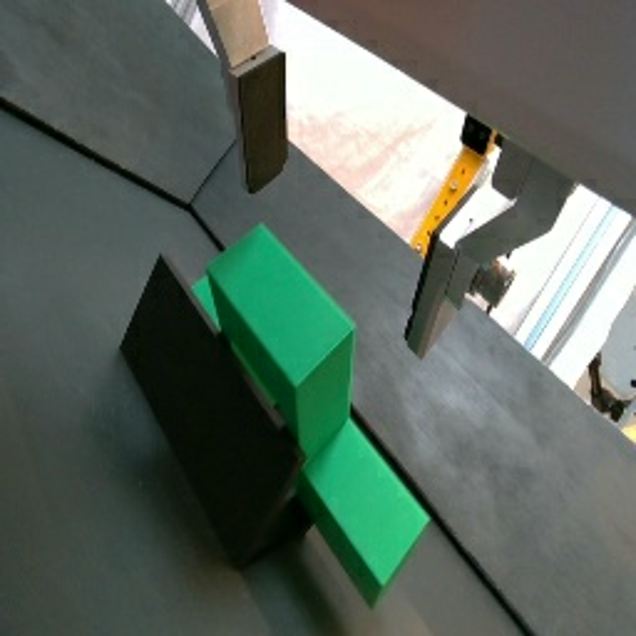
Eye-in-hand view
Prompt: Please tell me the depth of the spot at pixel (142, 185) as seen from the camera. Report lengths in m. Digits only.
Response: 0.486

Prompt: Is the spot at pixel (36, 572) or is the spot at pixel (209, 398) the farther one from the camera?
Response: spot at pixel (209, 398)

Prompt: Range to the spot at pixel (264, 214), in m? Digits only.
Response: 0.544

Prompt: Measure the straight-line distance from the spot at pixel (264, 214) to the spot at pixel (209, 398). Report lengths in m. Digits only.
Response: 0.387

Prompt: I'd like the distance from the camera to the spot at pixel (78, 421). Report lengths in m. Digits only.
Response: 0.166

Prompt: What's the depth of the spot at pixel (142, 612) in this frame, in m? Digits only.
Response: 0.128

